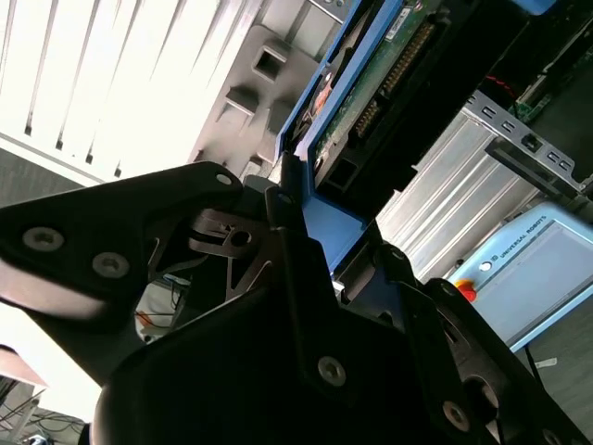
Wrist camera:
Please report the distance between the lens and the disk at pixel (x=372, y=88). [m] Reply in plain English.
The disk at pixel (x=372, y=88) sits about 0.120 m away.
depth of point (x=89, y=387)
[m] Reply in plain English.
The depth is 0.062 m.
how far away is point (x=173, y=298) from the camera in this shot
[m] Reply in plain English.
That's 1.500 m.
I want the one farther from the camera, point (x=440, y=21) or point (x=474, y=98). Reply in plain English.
Point (x=474, y=98) is further away.
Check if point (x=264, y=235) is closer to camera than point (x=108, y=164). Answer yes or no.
Yes
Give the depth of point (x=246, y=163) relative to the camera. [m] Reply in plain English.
That's 0.483 m.
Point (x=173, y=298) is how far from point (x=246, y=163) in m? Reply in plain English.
About 1.175 m apart.
